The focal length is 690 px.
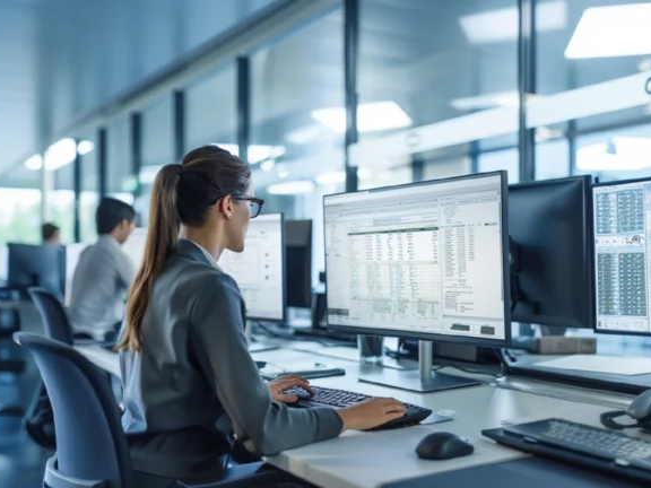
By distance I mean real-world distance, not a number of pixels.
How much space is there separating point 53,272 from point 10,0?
2.49 m

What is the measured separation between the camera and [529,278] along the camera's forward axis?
6.50 feet

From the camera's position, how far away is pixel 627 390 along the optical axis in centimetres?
172

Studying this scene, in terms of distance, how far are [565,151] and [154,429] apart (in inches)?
111

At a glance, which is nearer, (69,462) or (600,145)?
(69,462)

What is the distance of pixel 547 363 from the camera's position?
82.6 inches

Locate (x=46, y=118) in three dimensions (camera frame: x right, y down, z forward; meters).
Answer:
(-3.45, -1.56, 8.61)

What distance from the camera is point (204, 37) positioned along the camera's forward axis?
222 inches

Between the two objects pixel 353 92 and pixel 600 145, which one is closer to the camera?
pixel 600 145

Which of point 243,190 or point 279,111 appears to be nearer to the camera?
point 243,190

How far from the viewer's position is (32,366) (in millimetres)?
7030

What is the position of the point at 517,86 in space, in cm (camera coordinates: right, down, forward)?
(96, -79, 347)

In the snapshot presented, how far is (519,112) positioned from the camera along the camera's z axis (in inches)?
136

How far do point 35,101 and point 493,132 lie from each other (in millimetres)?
5798

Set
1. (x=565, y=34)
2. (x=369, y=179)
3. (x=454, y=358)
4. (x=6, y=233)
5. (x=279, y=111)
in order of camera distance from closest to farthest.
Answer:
(x=454, y=358) → (x=565, y=34) → (x=369, y=179) → (x=279, y=111) → (x=6, y=233)

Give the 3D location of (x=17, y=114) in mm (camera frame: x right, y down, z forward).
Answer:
(-3684, -1548, 8323)

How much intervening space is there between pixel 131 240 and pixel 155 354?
99.8 inches

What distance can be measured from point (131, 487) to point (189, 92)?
6084 millimetres

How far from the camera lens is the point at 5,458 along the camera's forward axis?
12.9 ft

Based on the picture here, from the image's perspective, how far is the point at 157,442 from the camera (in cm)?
144

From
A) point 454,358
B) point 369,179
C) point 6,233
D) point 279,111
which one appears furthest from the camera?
point 6,233

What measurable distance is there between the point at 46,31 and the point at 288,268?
3.48 metres

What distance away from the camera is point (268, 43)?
551 centimetres
